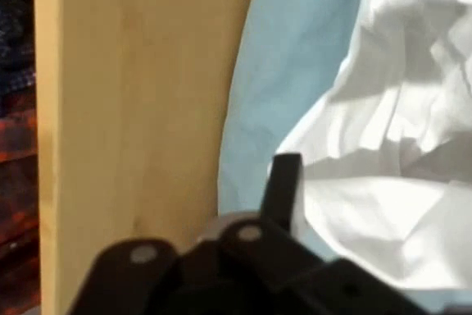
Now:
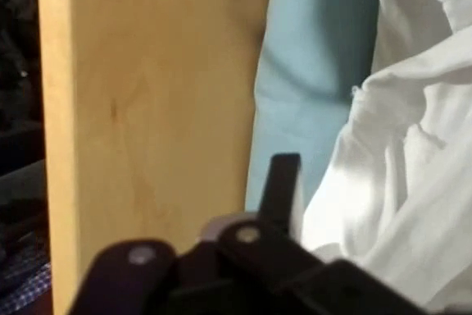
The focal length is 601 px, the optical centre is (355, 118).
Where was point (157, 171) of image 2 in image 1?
out of view
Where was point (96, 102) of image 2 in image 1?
out of view
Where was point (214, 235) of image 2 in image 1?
on the gripper
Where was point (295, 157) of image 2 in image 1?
on the gripper
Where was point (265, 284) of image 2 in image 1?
on the gripper
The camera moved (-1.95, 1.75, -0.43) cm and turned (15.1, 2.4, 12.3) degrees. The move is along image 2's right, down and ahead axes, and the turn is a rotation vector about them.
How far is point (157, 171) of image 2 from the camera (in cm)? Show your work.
Same point in image 1: out of view, so can't triangulate
Estimated depth ≈ 31.8 cm
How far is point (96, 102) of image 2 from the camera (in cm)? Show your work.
Same point in image 1: out of view, so can't triangulate
Estimated depth ≈ 26.5 cm
